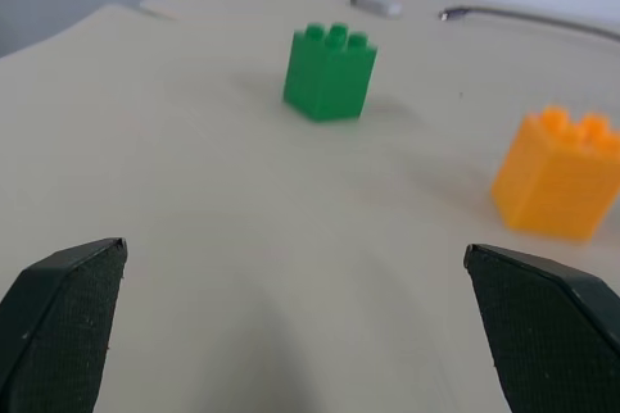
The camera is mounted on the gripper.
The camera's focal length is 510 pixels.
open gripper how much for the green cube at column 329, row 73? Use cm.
My estimate is 4.6 cm.
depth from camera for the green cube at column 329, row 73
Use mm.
I'd estimate 268 mm.
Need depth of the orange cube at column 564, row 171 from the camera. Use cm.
It's about 20.1 cm away.
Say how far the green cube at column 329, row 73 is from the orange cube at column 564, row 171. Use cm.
Close to 12.3 cm.
